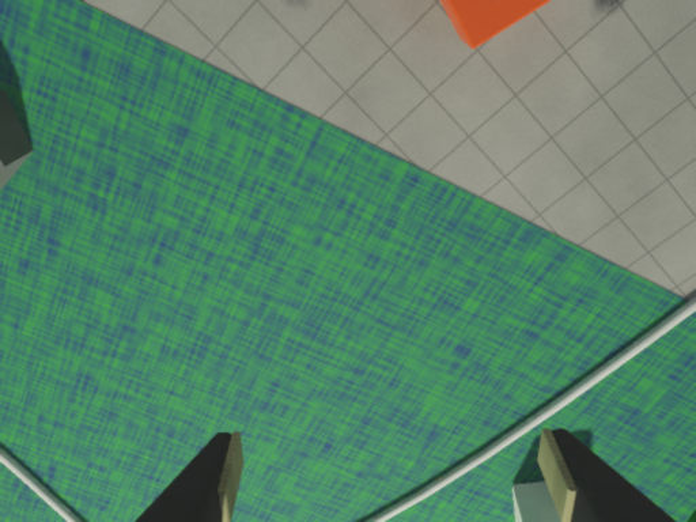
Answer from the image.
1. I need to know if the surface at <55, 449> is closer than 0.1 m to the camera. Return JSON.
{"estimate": false}
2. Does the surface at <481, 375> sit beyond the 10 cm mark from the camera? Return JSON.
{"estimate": true}
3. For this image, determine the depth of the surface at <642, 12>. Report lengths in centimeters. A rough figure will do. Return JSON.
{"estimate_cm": 20}
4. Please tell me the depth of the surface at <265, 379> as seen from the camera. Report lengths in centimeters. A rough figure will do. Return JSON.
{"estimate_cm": 27}
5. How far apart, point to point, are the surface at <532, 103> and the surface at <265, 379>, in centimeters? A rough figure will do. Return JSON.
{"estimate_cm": 16}
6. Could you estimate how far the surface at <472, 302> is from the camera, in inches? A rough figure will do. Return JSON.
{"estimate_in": 10}
